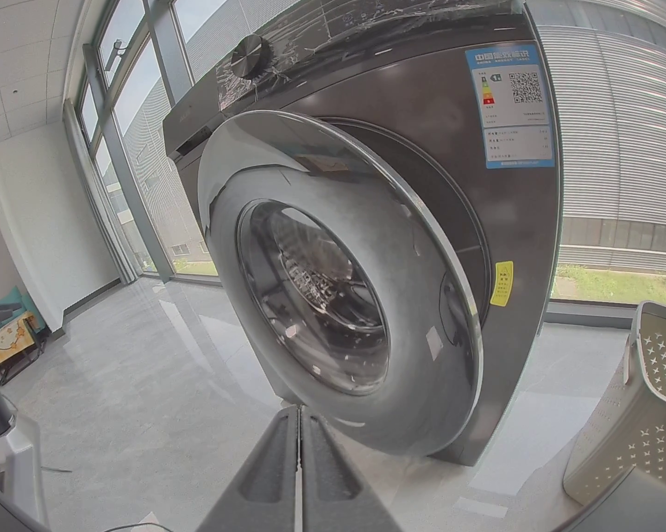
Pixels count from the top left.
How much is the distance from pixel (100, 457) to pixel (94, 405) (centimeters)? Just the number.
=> 38.7
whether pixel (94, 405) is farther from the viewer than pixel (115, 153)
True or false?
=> false
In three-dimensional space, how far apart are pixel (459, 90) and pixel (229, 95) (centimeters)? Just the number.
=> 27.7
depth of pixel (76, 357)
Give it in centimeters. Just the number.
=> 108.8
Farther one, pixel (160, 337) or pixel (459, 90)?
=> pixel (160, 337)
